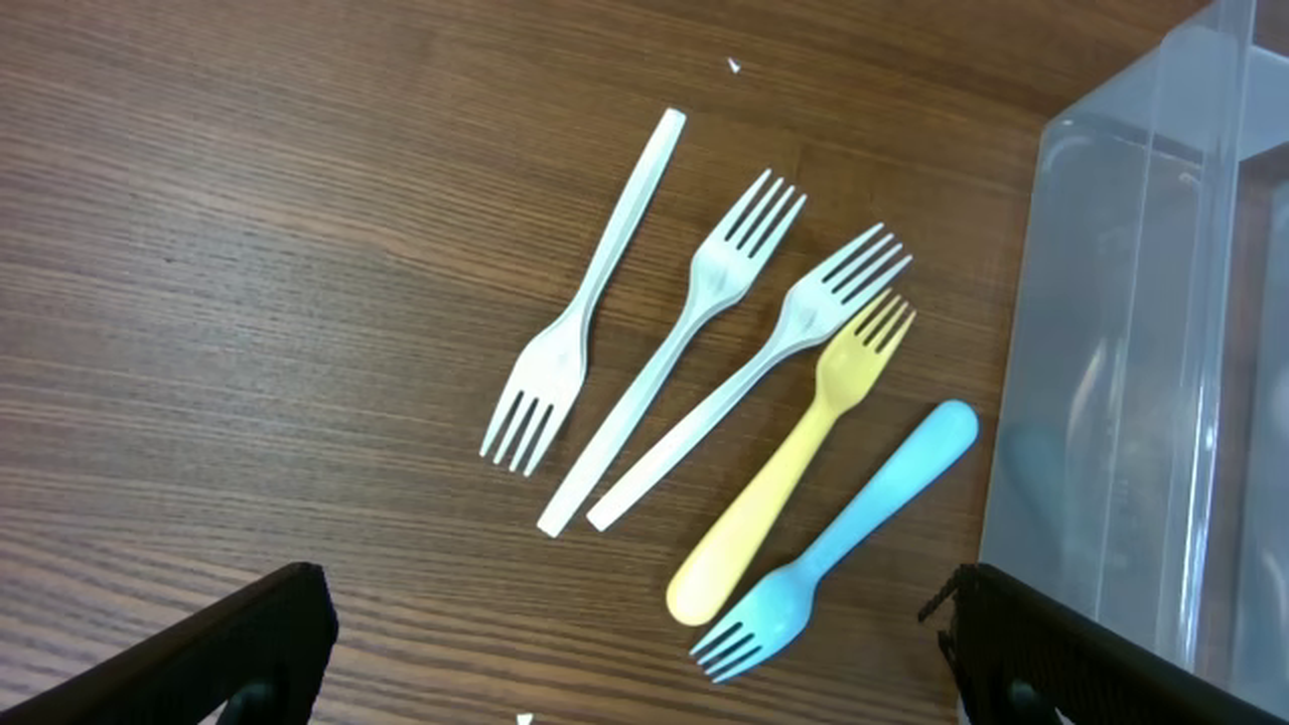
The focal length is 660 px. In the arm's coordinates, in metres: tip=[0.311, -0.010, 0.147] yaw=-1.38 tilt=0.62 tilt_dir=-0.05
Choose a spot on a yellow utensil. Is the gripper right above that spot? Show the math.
Yellow utensil: pixel (852, 361)
Where the gripper would land: (571, 512)
Offset right in the picture ≈ 0.117 m
Offset up in the picture ≈ 0.062 m
Picture right, in the arm's axes = (cos(yaw), sin(yaw)) = (cos(-1.38), sin(-1.38)) = (0.190, -0.982)
Picture up, in the arm's axes = (-sin(yaw), cos(yaw)) = (0.982, 0.190)
Move = offset right × picture right + offset up × picture up = 0.117 × (0.190, -0.982) + 0.062 × (0.982, 0.190) = (0.083, -0.103) m
Goal = tip + move = (0.311, -0.010) + (0.083, -0.103) = (0.394, -0.113) m
Distance to move = √(0.083² + (-0.103)²) = 0.132 m
Lined up (within 0.02 m)? 0.132 ≥ 0.02, so no
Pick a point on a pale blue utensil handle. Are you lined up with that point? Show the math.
Pale blue utensil handle: pixel (941, 440)
Where the gripper would land: (571, 512)
Offset right in the picture ≈ 0.156 m
Offset up in the picture ≈ 0.030 m
Picture right, in the arm's axes = (cos(yaw), sin(yaw)) = (cos(-1.38), sin(-1.38)) = (0.190, -0.982)
Picture up, in the arm's axes = (-sin(yaw), cos(yaw)) = (0.982, 0.190)
Move = offset right × picture right + offset up × picture up = 0.156 × (0.190, -0.982) + 0.030 × (0.982, 0.190) = (0.059, -0.147) m
Goal = tip + move = (0.311, -0.010) + (0.059, -0.147) = (0.370, -0.157) m
Distance to move = √(0.059² + (-0.147)²) = 0.158 m
Lined up (within 0.02 m)? 0.158 ≥ 0.02, so no
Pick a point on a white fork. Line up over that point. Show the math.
White fork: pixel (732, 254)
Where the gripper would land: (571, 512)
Offset right in the picture ≈ 0.064 m
Offset up in the picture ≈ 0.106 m
Picture right, in the arm's axes = (cos(yaw), sin(yaw)) = (cos(-1.38), sin(-1.38)) = (0.190, -0.982)
Picture up, in the arm's axes = (-sin(yaw), cos(yaw)) = (0.982, 0.190)
Move = offset right × picture right + offset up × picture up = 0.064 × (0.190, -0.982) + 0.106 × (0.982, 0.190) = (0.116, -0.043) m
Goal = tip + move = (0.311, -0.010) + (0.116, -0.043) = (0.427, -0.053) m
Distance to move = √(0.116² + (-0.043)²) = 0.124 m
Lined up before moving (within 0.02 m)? 0.124 ≥ 0.02, so no
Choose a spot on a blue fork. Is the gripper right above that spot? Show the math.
Blue fork: pixel (768, 617)
Where the gripper would land: (571, 512)
Offset right in the picture ≈ 0.076 m
Offset up in the picture ≈ -0.039 m
Picture right, in the arm's axes = (cos(yaw), sin(yaw)) = (cos(-1.38), sin(-1.38)) = (0.190, -0.982)
Picture up, in the arm's axes = (-sin(yaw), cos(yaw)) = (0.982, 0.190)
Move = offset right × picture right + offset up × picture up = 0.076 × (0.190, -0.982) + (-0.039) × (0.982, 0.190) = (-0.024, -0.082) m
Goal = tip + move = (0.311, -0.010) + (-0.024, -0.082) = (0.287, -0.092) m
Distance to move = √((-0.024)² + (-0.082)²) = 0.085 m
Lined up (within 0.02 m)? 0.085 ≥ 0.02, so no
